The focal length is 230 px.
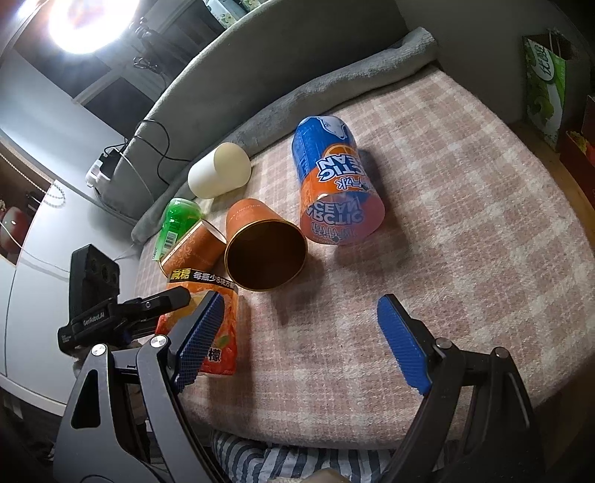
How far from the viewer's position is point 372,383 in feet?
0.428

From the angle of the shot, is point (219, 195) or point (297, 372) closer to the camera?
point (297, 372)

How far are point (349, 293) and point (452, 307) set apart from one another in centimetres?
8.1

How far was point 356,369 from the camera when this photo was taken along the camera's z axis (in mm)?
143

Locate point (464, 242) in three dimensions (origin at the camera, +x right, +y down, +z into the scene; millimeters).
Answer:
(119, 5, 133)

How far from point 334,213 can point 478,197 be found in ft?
0.389

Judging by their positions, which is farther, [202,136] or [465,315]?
[202,136]

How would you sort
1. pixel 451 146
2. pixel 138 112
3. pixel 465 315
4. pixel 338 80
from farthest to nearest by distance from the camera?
pixel 138 112, pixel 338 80, pixel 451 146, pixel 465 315

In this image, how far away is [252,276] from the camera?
0.209m

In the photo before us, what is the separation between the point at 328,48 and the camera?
25.9 cm

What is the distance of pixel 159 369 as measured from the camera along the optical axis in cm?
5.3

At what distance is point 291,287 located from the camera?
210 mm

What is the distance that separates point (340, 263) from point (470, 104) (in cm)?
22.4

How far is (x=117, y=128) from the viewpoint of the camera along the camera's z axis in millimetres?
650

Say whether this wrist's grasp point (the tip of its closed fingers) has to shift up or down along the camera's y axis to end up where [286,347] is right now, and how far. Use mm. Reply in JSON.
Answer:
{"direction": "down", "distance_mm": 61}

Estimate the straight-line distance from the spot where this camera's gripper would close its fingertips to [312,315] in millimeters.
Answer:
63

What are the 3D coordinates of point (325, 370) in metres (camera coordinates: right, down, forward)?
(0.021, 0.105, 0.155)

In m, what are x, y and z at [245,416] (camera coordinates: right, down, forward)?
(-0.052, 0.179, 0.170)

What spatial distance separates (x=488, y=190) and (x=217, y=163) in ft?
1.050

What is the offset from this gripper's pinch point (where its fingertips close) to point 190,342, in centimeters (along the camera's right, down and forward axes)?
(-4.1, 0.3, -5.8)

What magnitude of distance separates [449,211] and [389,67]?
0.703 ft

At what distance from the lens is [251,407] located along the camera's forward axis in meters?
0.172

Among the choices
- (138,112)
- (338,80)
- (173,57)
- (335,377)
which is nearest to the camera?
(335,377)

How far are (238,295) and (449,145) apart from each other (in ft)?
0.849

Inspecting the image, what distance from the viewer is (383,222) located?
182 millimetres

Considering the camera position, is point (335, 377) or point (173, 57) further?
point (173, 57)

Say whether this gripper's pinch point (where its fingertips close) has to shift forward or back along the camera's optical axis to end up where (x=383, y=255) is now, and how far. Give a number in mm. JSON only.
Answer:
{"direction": "forward", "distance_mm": 40}
